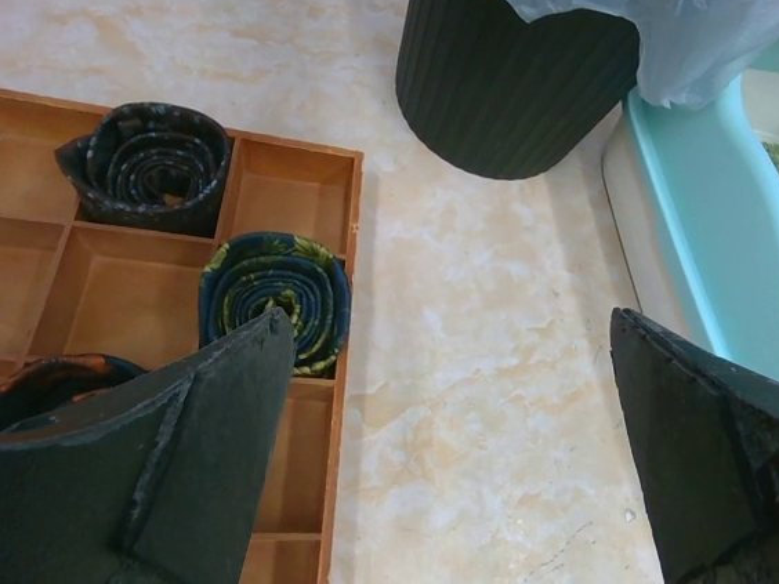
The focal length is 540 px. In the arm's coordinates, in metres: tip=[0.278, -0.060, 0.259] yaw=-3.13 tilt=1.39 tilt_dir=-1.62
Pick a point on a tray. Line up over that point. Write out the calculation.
Tray: pixel (87, 286)
Going straight down, the gripper lands at: (355, 455)
Gap right in the picture ~ -0.184 m
Gap up in the picture ~ 0.093 m
Picture right, in the arm's axes = (cos(yaw), sin(yaw)) = (cos(-3.13), sin(-3.13)) = (-1.000, -0.012)
Picture up, in the arm's axes = (-sin(yaw), cos(yaw)) = (0.012, -1.000)
Move = gap right * picture right + gap up * picture up = -0.184 * (-1.000, -0.012) + 0.093 * (0.012, -1.000) = (0.185, -0.091) m
Target = tip + move = (0.278, -0.060) + (0.185, -0.091) = (0.463, -0.151) m
Length of the move = sqrt(0.185**2 + (-0.091)**2) = 0.206 m
Lined up to begin with (within 0.02 m)? 0.206 >= 0.02, so no
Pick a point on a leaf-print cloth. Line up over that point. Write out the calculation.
Leaf-print cloth: pixel (258, 272)
Going straight down, the gripper lands at: (355, 455)
Gap right in the picture ~ -0.076 m
Gap up in the picture ~ 0.100 m
Picture right, in the arm's axes = (cos(yaw), sin(yaw)) = (cos(-3.13), sin(-3.13)) = (-1.000, -0.012)
Picture up, in the arm's axes = (-sin(yaw), cos(yaw)) = (0.012, -1.000)
Move = gap right * picture right + gap up * picture up = -0.076 * (-1.000, -0.012) + 0.100 * (0.012, -1.000) = (0.077, -0.099) m
Target = tip + move = (0.278, -0.060) + (0.077, -0.099) = (0.355, -0.159) m
Length of the move = sqrt(0.077**2 + (-0.099)**2) = 0.125 m
Lined up to begin with (within 0.02 m)? 0.125 >= 0.02, so no
